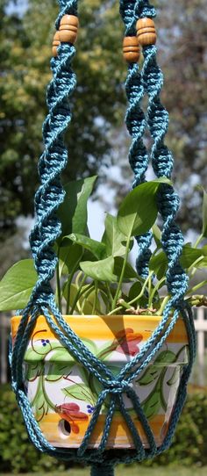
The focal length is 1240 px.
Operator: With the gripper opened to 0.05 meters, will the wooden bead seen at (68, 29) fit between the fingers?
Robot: yes
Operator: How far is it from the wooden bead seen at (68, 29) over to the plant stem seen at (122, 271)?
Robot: 0.3 meters
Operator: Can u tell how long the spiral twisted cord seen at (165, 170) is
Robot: 0.3 meters
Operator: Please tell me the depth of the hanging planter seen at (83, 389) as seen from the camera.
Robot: 1.3 meters
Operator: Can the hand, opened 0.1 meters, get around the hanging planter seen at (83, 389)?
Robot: no
